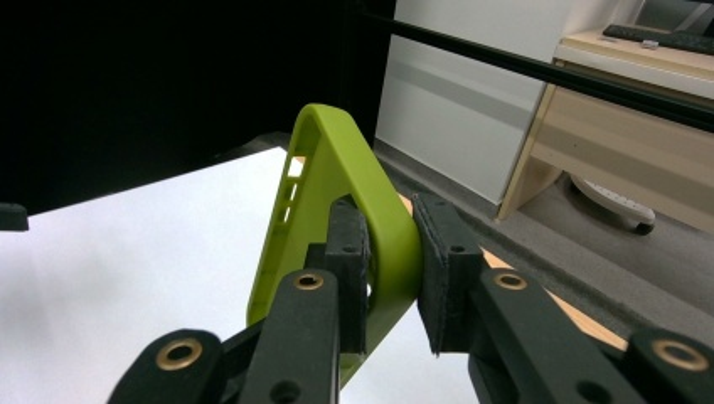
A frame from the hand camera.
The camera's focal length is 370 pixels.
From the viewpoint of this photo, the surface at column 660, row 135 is 1071 millimetres away.
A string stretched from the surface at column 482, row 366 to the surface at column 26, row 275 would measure 482 millimetres.
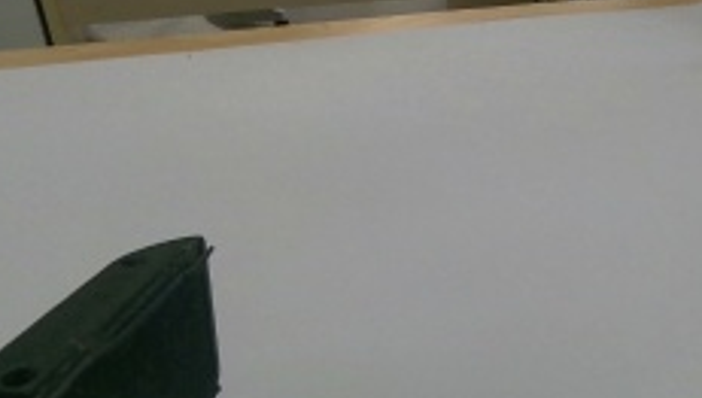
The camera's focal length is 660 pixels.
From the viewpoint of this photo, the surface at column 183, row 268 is 87 millimetres away.
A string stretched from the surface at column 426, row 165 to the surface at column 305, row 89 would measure 106 millimetres.
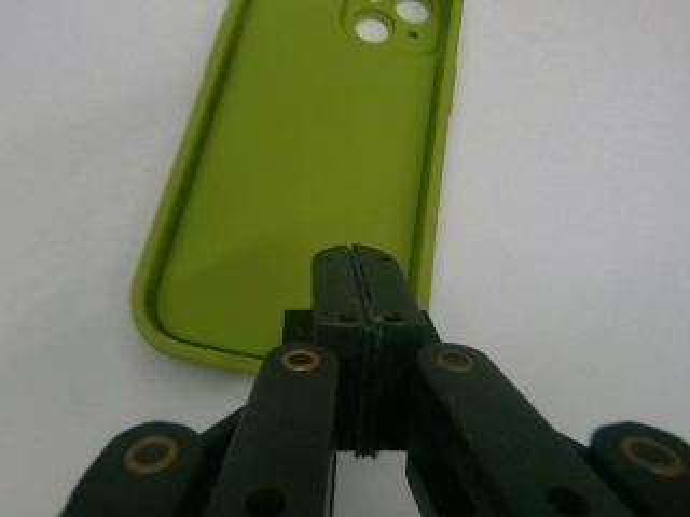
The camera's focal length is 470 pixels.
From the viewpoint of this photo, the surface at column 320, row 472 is 50 millimetres away.
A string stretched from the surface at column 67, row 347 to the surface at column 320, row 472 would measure 97 millimetres.
